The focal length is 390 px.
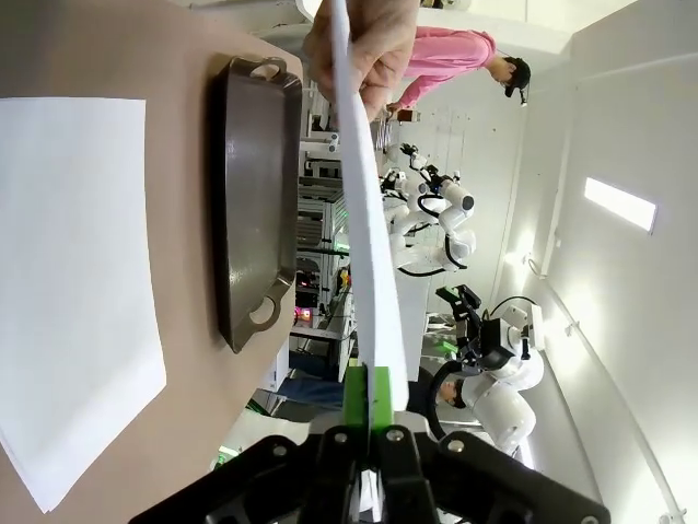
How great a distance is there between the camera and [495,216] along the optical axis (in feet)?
15.866

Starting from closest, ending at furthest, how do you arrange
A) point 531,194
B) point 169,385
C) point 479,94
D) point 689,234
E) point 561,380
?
point 169,385
point 689,234
point 561,380
point 531,194
point 479,94

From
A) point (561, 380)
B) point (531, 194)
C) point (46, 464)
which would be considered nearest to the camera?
point (46, 464)

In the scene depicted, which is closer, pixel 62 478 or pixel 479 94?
pixel 62 478

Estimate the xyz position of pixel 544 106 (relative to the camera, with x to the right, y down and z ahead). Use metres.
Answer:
(2.109, -1.715, 3.710)

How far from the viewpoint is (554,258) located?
10.956 ft

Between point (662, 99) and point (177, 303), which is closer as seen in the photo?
point (177, 303)

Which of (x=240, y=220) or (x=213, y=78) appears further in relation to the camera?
(x=240, y=220)

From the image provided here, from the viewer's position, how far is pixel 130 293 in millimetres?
325

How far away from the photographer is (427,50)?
2.060 m

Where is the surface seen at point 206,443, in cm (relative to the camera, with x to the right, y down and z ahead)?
(-20.7, 25.9, 50.0)

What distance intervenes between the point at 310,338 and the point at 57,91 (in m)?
2.832

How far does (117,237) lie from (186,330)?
172 millimetres

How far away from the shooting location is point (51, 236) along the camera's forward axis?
0.731ft

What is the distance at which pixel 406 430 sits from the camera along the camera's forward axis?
0.337 ft

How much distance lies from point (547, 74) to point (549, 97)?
29.2 centimetres

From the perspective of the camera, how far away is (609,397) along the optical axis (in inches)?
80.28

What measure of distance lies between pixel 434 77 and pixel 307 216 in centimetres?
130.9

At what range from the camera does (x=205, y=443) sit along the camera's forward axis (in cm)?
49.6

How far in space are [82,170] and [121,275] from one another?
104 millimetres

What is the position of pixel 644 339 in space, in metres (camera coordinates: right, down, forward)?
(1.687, 0.423, 1.773)

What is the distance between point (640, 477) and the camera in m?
1.486

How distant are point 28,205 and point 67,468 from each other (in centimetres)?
20.7
